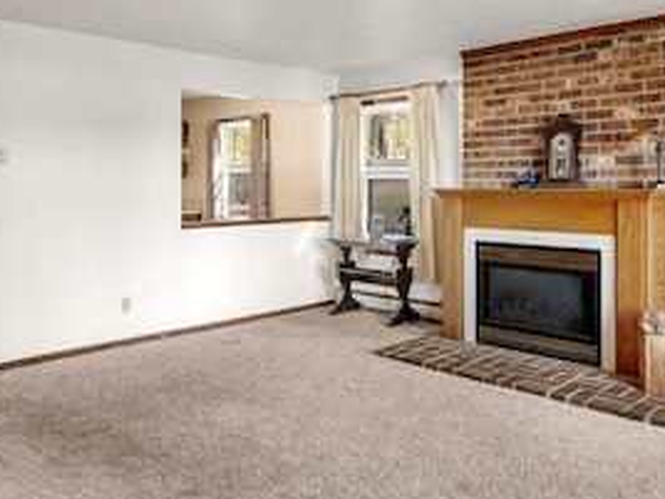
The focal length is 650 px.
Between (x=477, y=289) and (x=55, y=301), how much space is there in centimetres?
312

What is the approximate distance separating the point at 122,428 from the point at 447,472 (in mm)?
1680

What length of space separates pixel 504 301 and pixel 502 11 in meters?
2.15

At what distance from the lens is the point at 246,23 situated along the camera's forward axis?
454 centimetres

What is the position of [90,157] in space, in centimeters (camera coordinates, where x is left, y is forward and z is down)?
(179, 501, -71)

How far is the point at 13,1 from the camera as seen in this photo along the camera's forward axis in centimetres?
405

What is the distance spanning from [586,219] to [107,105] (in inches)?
144

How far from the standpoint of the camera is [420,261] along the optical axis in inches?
231

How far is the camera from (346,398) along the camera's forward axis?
12.7 ft

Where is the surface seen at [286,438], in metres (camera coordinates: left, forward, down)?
(0.21, 3.31, 0.90)

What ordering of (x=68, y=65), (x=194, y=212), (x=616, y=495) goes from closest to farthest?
(x=616, y=495), (x=68, y=65), (x=194, y=212)

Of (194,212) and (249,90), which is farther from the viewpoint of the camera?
(194,212)

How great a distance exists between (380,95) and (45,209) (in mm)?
3072

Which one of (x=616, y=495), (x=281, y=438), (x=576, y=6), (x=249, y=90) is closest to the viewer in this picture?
(x=616, y=495)

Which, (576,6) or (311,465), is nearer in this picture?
(311,465)

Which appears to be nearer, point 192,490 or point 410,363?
point 192,490

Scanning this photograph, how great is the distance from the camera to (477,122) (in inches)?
210

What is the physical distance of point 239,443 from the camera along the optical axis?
3262 mm

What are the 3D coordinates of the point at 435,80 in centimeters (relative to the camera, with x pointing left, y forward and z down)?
(-93, 565, -152)

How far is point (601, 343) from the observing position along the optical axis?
14.2ft

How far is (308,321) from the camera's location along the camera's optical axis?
19.7 feet

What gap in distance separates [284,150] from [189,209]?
6.20 feet

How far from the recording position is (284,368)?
4.52 metres
